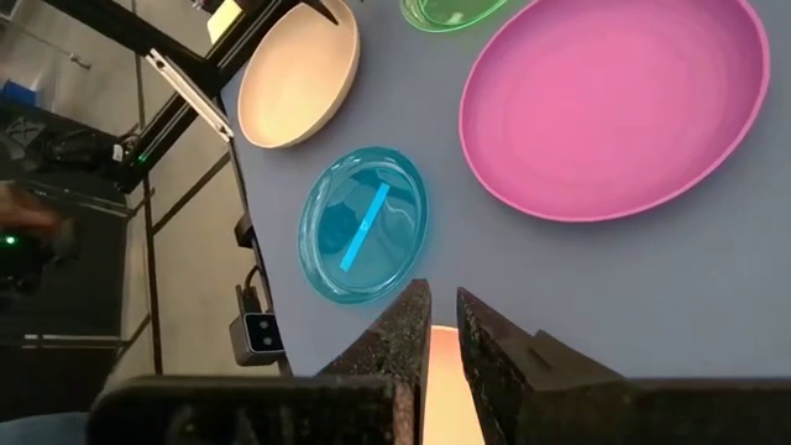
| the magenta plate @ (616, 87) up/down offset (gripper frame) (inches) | up by 2 |
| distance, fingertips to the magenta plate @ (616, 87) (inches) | 10 |
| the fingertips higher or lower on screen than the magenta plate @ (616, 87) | lower |
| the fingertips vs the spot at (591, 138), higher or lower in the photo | lower |
